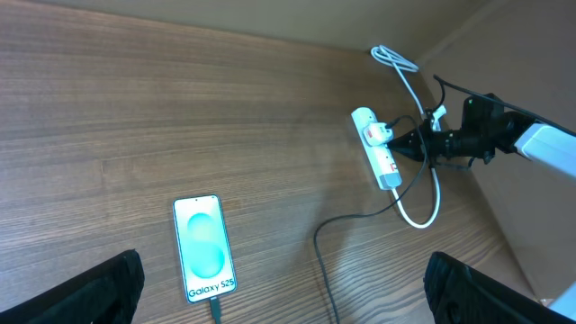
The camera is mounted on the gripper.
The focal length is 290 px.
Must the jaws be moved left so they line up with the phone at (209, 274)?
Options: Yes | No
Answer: Yes
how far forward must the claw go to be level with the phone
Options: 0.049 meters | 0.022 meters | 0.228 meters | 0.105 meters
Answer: 0.228 meters
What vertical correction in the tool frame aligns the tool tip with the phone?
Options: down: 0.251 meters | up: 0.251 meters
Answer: down: 0.251 meters
